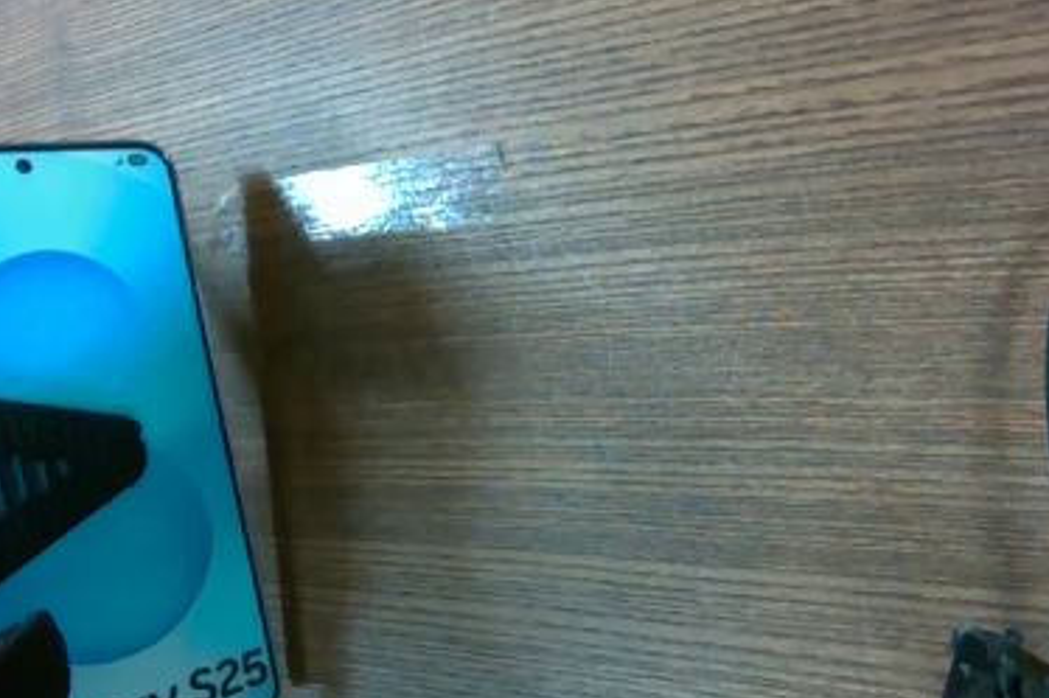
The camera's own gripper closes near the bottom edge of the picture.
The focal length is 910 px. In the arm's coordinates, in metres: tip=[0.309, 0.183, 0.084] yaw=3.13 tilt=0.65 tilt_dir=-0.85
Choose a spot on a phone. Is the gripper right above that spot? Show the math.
Phone: at (21, 239)
Where the gripper would land: (727, 535)
Offset right in the image ≈ -0.141 m
Offset up in the image ≈ 0.060 m
Image right, in the arm's axes = (cos(yaw), sin(yaw)) = (cos(3.13), sin(3.13)) = (-1.000, 0.012)
Image up, in the arm's axes = (-sin(yaw), cos(yaw)) = (-0.012, -1.000)
Move = offset right * image right + offset up * image up = -0.141 * (-1.000, 0.012) + 0.060 * (-0.012, -1.000) = (0.140, -0.062) m
New position = tip + move = (0.309, 0.183) + (0.140, -0.062) = (0.449, 0.121) m
Length of the move = sqrt(0.140^2 + (-0.062)^2) = 0.153 m
Lined up (within 0.02 m)? 0.153 >= 0.02, so no
